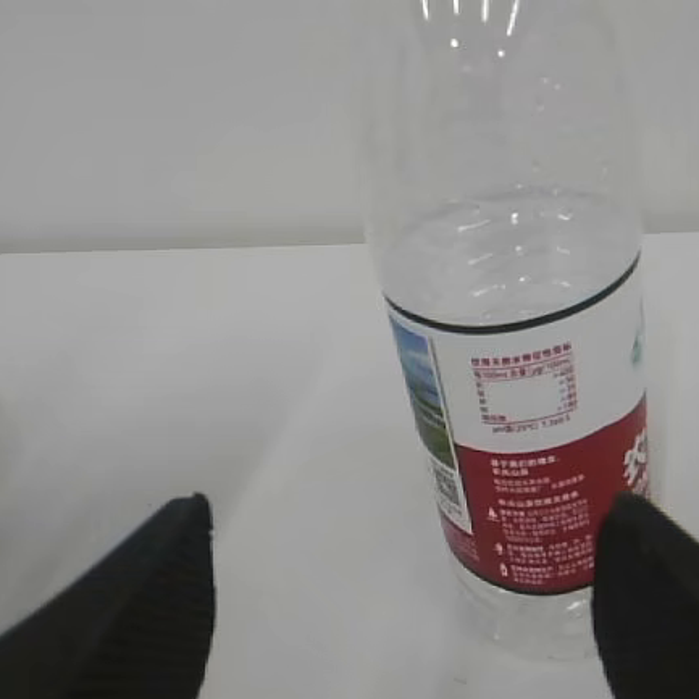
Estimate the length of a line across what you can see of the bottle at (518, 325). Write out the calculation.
True size ≈ 5.8 cm
Edge pixels: (395, 333), (641, 319)
Size in pixels = √((641 - 395)² + (333 - 319)²) = 246 px
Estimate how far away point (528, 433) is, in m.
0.186
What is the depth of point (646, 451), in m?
0.212
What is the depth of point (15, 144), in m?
0.531
